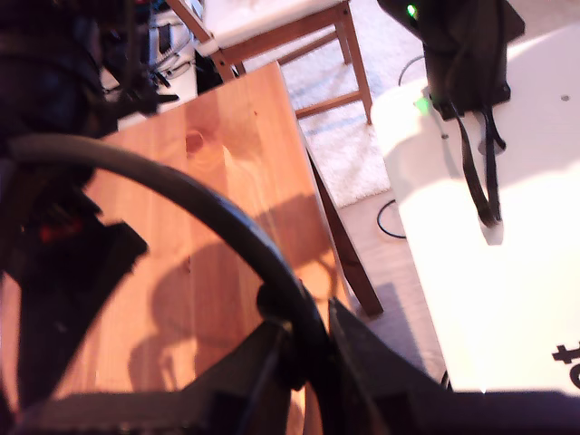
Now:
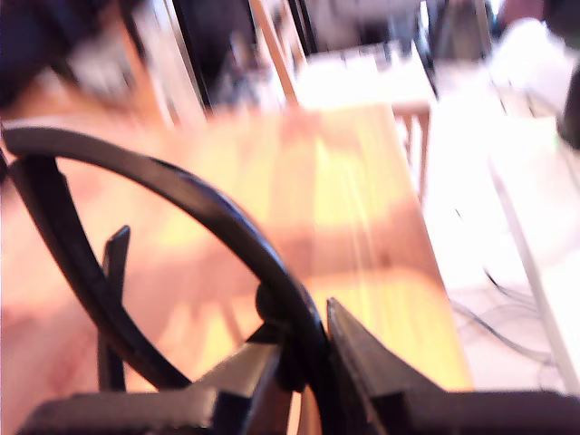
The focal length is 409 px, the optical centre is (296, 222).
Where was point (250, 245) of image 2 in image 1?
moved
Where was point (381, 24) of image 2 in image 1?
out of view
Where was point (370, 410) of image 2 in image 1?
on the gripper
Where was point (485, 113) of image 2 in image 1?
out of view
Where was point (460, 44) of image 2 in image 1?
out of view
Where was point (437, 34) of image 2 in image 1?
out of view
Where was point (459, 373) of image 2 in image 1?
hidden
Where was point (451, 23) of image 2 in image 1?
out of view
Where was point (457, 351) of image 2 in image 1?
hidden
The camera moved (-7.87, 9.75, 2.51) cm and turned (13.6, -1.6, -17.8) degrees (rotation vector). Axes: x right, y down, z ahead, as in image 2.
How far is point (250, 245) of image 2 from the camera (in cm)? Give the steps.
Match in image 1: it moved, so can't triangulate
Depth ≈ 9.5 cm
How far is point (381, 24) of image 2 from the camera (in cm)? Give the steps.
Match in image 1: out of view, so can't triangulate
Depth ≈ 253.7 cm
